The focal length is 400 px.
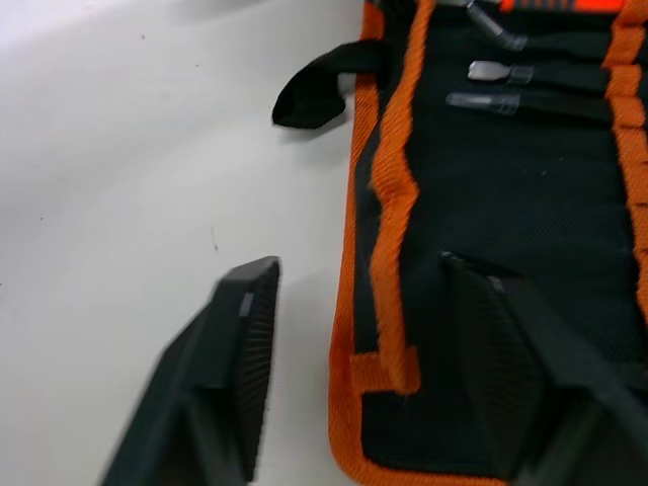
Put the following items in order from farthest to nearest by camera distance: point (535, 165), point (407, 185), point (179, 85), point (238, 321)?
point (179, 85), point (535, 165), point (407, 185), point (238, 321)

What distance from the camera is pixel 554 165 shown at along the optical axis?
130 millimetres

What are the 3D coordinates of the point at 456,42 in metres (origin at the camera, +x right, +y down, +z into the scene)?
(0.049, -0.074, 0.148)

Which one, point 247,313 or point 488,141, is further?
point 488,141

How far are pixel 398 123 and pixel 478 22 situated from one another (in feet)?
0.227

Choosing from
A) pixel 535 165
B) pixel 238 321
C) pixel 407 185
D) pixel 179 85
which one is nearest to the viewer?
pixel 238 321

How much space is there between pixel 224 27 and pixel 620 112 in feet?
0.517

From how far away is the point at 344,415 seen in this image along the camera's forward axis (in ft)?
0.343

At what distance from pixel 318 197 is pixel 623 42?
12.5 cm

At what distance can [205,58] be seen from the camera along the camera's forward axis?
16.5cm

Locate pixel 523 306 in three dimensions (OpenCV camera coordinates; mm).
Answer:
(34, 11, 68)

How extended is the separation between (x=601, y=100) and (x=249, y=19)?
143 millimetres

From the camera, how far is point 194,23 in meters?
0.172

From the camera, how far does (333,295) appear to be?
0.121m

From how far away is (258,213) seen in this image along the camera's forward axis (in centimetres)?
13.8

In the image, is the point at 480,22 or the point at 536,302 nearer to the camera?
the point at 536,302

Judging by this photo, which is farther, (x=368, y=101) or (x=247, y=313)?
(x=368, y=101)

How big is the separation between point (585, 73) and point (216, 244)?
14.5 centimetres

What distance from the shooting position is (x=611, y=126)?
0.137 meters

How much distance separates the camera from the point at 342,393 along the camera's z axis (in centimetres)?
10.7

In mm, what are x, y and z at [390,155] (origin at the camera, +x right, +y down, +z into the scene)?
(17, -22, 103)

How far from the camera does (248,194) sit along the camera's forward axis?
0.462 ft

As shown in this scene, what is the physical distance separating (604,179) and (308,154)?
99 mm
